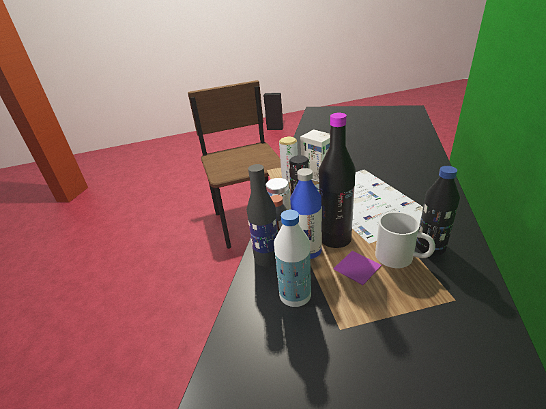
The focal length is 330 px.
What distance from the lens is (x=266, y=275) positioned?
0.719 metres

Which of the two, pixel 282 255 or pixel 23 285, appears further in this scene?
pixel 23 285

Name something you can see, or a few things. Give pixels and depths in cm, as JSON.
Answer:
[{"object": "mug", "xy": [399, 245], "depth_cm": 66.8}, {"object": "bottle", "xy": [293, 261], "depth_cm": 57.6}]

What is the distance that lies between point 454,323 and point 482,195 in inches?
31.61

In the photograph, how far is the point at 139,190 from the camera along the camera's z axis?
2.731 meters

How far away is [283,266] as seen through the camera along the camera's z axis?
1.937 ft

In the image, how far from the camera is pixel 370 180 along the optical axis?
1008 millimetres

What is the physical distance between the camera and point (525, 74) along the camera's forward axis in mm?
943

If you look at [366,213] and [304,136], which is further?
[304,136]

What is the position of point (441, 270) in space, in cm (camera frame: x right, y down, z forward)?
(34.8, 13.7, 68.7)

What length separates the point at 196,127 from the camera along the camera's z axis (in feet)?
6.504

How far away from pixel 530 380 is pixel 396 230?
1.103 feet

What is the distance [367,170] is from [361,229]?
305mm

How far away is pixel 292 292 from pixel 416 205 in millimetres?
461

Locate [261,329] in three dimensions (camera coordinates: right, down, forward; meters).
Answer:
(-0.022, 0.228, 0.607)

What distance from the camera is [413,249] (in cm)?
69.0

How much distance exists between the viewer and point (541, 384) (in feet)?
1.606

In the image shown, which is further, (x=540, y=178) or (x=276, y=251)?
(x=540, y=178)
